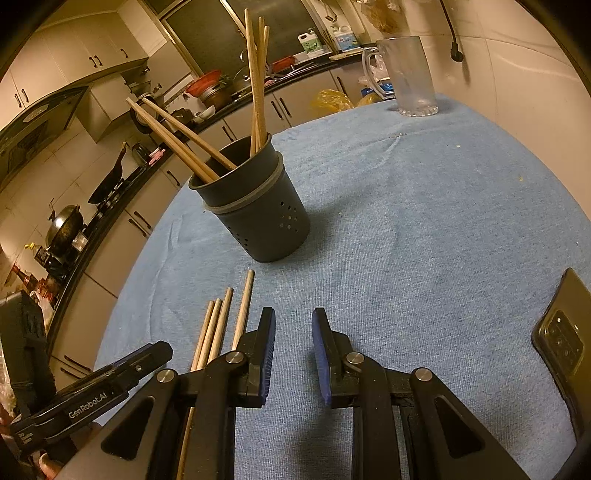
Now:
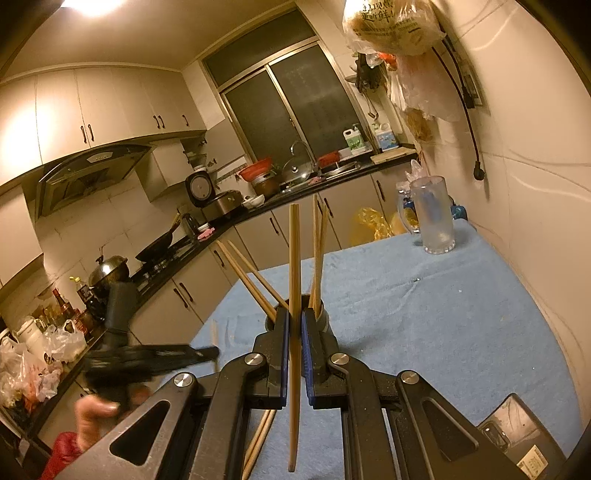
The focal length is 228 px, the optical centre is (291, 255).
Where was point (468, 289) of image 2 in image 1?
[468, 146]
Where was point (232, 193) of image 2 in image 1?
[181, 111]
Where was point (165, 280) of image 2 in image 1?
[118, 213]
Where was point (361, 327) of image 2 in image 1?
[333, 188]
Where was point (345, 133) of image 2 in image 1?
[301, 37]
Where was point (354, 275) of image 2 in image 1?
[317, 141]
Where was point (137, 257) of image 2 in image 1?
[90, 200]
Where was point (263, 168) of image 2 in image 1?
[211, 80]
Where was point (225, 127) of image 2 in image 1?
[167, 50]
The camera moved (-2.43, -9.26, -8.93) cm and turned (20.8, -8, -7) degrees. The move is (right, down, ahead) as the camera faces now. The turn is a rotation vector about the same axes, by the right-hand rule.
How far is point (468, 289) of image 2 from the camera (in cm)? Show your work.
Same point in image 1: (468, 146)
Lens distortion: too large to triangulate
Depth: about 28.5 cm
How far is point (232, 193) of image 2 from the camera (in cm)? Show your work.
Same point in image 1: (181, 111)
Lens distortion: too large to triangulate
Depth: about 172.3 cm
